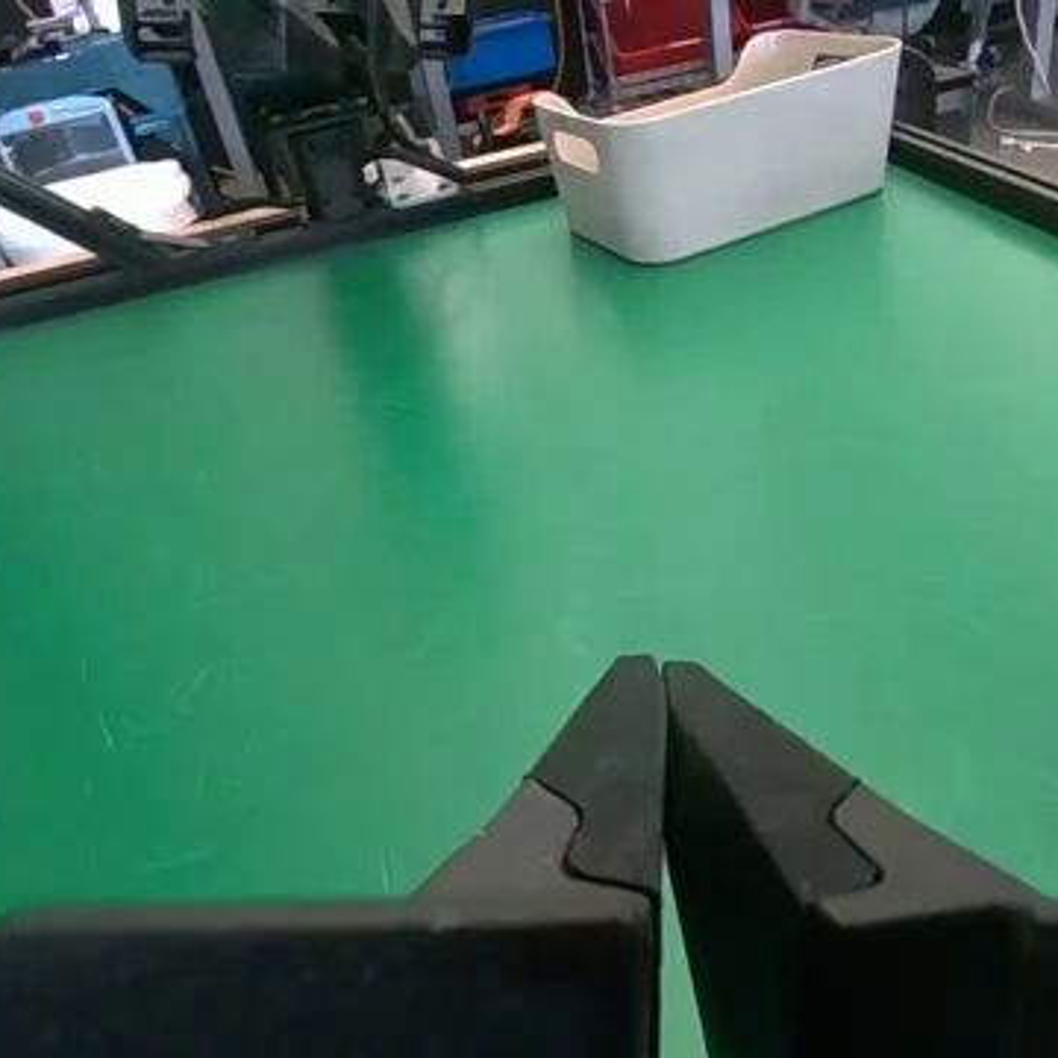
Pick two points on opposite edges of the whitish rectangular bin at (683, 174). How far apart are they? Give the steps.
Physical size ≈ 20.0 cm
Opposite edges: (558, 192), (892, 98)
Apparent size = √((892 - 558)² + (192 - 98)²) = 347 px
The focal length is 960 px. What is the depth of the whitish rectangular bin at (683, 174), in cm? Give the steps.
Distance from the camera = focal length · physical size / apparent size = 960 · 20.0 / 347 = 55.3 cm
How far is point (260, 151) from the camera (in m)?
0.660
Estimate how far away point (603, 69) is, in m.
2.962
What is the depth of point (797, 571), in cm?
30.4
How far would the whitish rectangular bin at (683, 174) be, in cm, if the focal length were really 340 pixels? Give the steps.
Distance from the camera = focal length · physical size / apparent size = 340 · 20.0 / 347 = 19.6 cm
